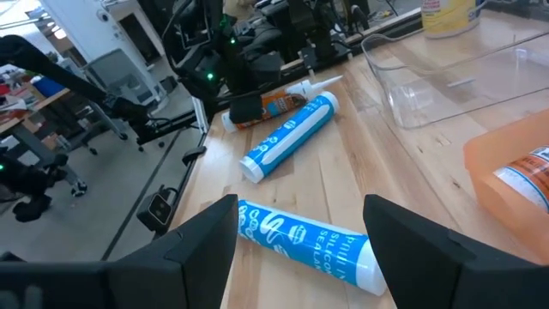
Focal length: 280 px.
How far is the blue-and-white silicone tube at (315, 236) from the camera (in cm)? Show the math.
True span ≈ 4.4 cm
Edges: (304, 263), (322, 222)
Span in pixels = sqrt((322 - 304)^2 + (263 - 222)^2) = 45 px
Depth = focal length * true span / span in pixels = 280 * 4.4 / 45 = 27.4 cm
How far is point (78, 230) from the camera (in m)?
2.470
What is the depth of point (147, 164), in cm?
302.8
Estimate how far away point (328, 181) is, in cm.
39.9
